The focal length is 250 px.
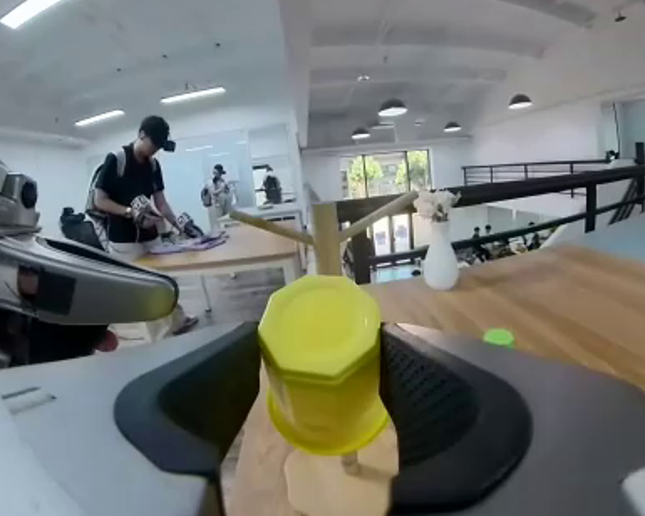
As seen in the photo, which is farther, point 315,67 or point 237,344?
point 315,67

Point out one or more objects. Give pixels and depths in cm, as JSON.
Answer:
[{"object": "yellow cup", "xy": [322, 367], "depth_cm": 9.1}]

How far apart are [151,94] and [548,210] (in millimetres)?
9497

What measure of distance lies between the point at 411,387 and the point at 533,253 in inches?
42.36

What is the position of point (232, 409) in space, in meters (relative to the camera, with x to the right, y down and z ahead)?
(-0.032, 0.056, 0.086)

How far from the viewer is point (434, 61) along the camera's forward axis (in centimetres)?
422.5

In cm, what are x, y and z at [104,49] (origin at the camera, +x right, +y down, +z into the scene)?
(-353.6, -305.9, 234.3)

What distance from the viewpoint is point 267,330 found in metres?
0.100

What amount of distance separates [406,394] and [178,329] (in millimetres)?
2282

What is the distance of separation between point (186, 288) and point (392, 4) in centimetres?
502.1

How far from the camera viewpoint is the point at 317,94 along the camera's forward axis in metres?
5.281

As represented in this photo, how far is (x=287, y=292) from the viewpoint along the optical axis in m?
0.106

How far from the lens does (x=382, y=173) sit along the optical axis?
672.1 cm

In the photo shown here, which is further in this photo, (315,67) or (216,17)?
(315,67)

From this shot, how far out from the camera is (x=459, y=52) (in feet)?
12.575

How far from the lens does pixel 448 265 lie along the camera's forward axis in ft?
2.289

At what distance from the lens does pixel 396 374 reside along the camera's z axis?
0.091 metres

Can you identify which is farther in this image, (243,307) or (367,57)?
(367,57)
